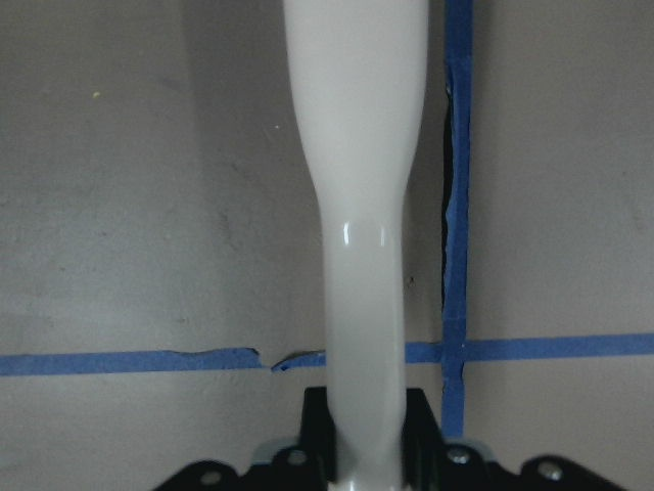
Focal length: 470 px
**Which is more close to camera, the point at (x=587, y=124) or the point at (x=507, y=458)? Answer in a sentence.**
The point at (x=587, y=124) is in front.

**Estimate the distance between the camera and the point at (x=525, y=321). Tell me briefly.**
About 0.197m from the camera.

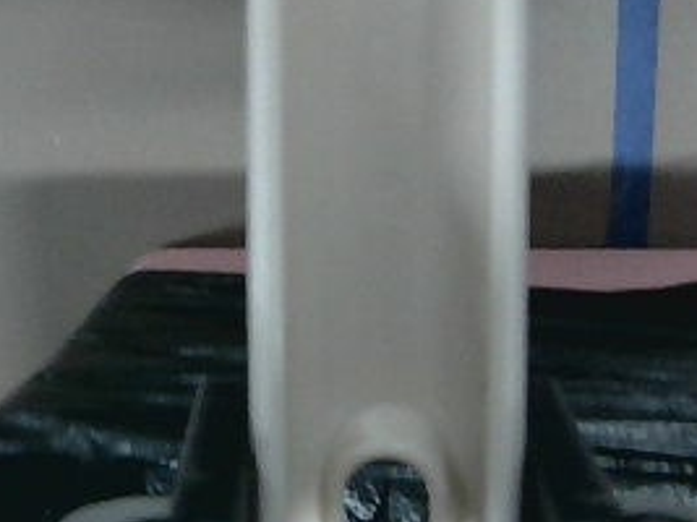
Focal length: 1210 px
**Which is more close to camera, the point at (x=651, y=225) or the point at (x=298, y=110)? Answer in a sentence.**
The point at (x=298, y=110) is in front.

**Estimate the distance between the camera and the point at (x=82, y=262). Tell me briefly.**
About 0.328m from the camera.

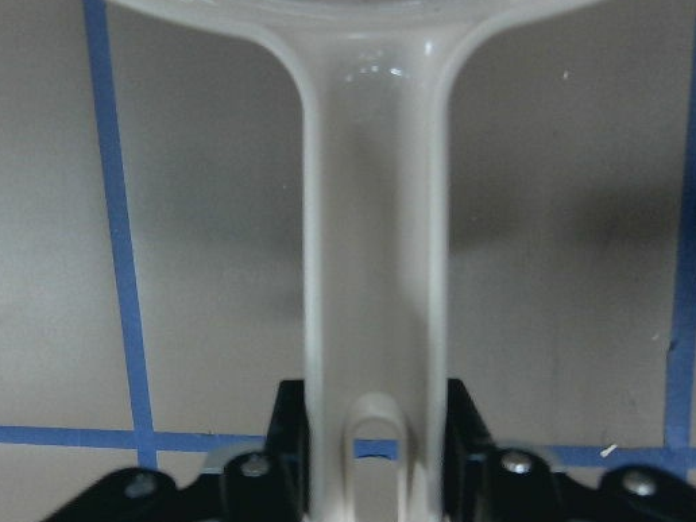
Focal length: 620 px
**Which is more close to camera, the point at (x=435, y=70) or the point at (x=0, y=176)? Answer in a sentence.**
The point at (x=435, y=70) is in front.

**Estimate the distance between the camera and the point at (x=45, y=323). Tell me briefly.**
About 0.291m from the camera.

